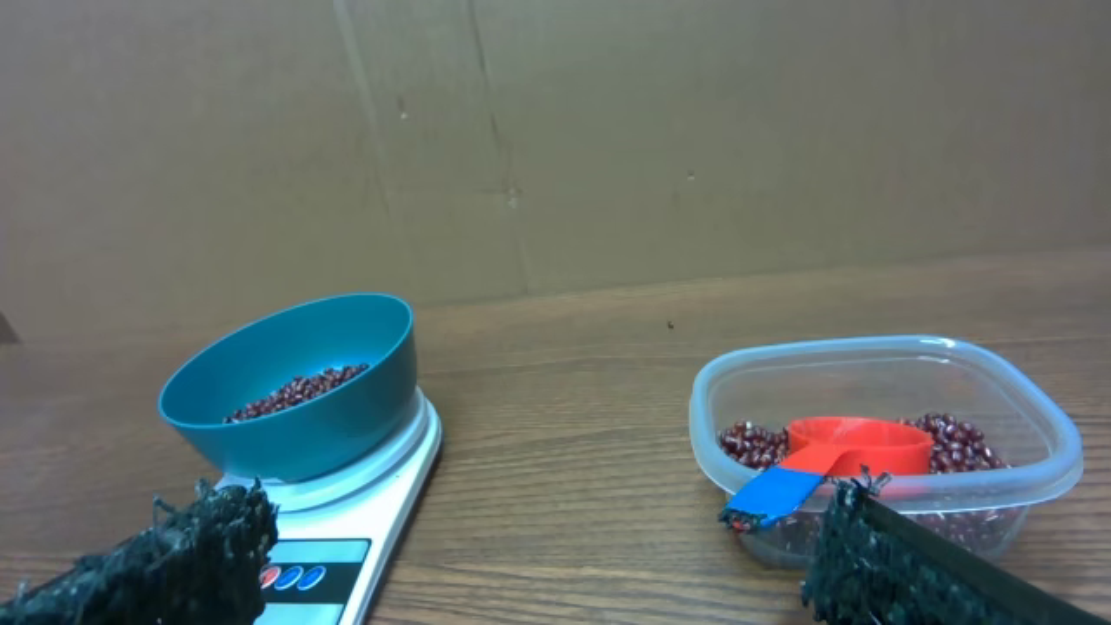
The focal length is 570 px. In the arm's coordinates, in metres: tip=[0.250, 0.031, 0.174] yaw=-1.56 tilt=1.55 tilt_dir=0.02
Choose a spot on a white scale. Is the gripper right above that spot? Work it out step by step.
White scale: pixel (344, 511)
Where the gripper would land: below the image
Gap right in the image ~ -0.160 m
Gap up in the image ~ 0.185 m
Image right, in the arm's axes = (cos(yaw), sin(yaw)) = (cos(-1.56), sin(-1.56)) = (0.011, -1.000)
Image up, in the arm's axes = (-sin(yaw), cos(yaw)) = (1.000, 0.011)
Move = gap right * image right + gap up * image up = -0.160 * (0.011, -1.000) + 0.185 * (1.000, 0.011) = (0.183, 0.162) m
Goal = tip + move = (0.250, 0.031) + (0.183, 0.162) = (0.433, 0.193) m
Length of the move = sqrt(0.183**2 + 0.162**2) = 0.244 m
Lined up (within 0.02 m)? 0.244 >= 0.02, so no
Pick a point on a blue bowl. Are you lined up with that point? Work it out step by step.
Blue bowl: pixel (341, 330)
Where the gripper would land: below the image
Gap right in the image ~ -0.196 m
Gap up in the image ~ 0.331 m
Image right, in the arm's axes = (cos(yaw), sin(yaw)) = (cos(-1.56), sin(-1.56)) = (0.011, -1.000)
Image up, in the arm's axes = (-sin(yaw), cos(yaw)) = (1.000, 0.011)
Move = gap right * image right + gap up * image up = -0.196 * (0.011, -1.000) + 0.331 * (1.000, 0.011) = (0.329, 0.200) m
Goal = tip + move = (0.250, 0.031) + (0.329, 0.200) = (0.579, 0.231) m
Length of the move = sqrt(0.329**2 + 0.200**2) = 0.385 m
Lined up (within 0.02 m)? 0.385 >= 0.02, so no
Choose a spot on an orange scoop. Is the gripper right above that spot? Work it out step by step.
Orange scoop: pixel (842, 450)
Where the gripper would land: below the image
Gap right in the image ~ 0.111 m
Gap up in the image ~ 0.132 m
Image right, in the arm's axes = (cos(yaw), sin(yaw)) = (cos(-1.56), sin(-1.56)) = (0.011, -1.000)
Image up, in the arm's axes = (-sin(yaw), cos(yaw)) = (1.000, 0.011)
Move = gap right * image right + gap up * image up = 0.111 * (0.011, -1.000) + 0.132 * (1.000, 0.011) = (0.133, -0.110) m
Goal = tip + move = (0.250, 0.031) + (0.133, -0.110) = (0.383, -0.079) m
Length of the move = sqrt(0.133**2 + (-0.110)**2) = 0.173 m
Lined up (within 0.02 m)? 0.173 >= 0.02, so no
